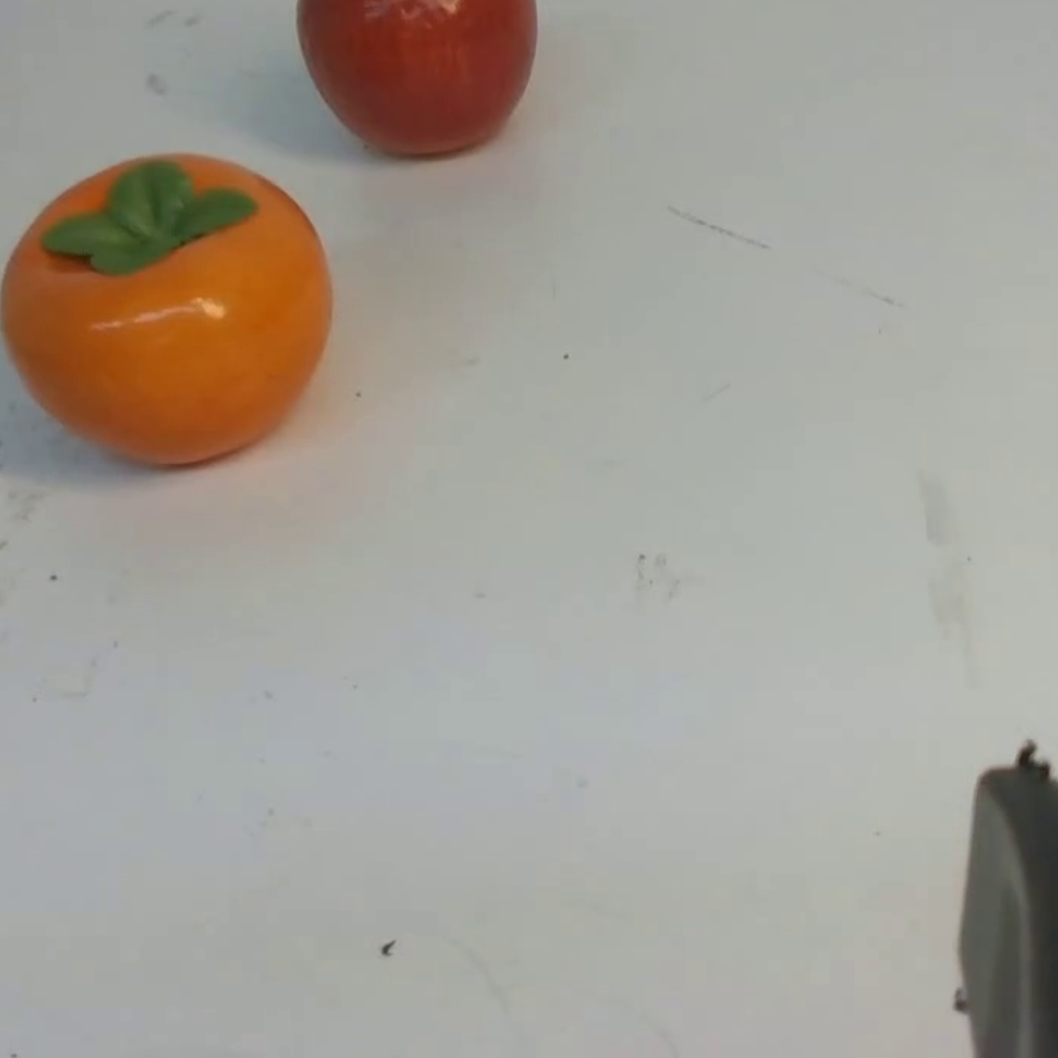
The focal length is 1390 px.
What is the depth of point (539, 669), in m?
0.30
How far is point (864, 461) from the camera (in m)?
0.34
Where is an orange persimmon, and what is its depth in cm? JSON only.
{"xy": [164, 306], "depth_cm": 33.4}
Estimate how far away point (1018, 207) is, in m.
0.42
